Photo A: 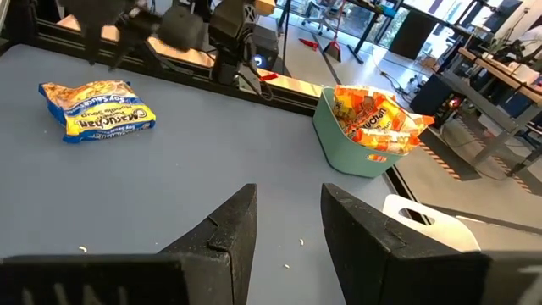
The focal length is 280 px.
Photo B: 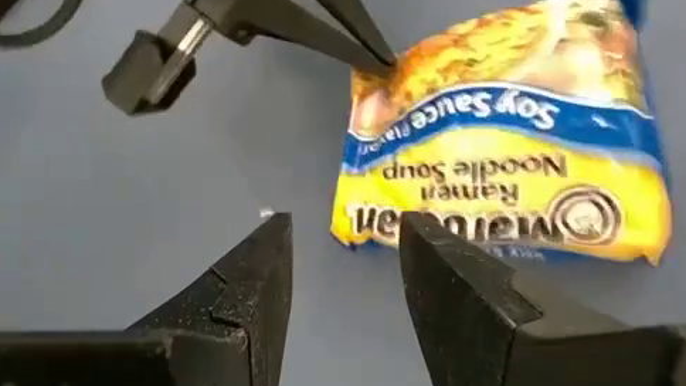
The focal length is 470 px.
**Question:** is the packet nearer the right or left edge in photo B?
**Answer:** right

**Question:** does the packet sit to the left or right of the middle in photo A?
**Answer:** left

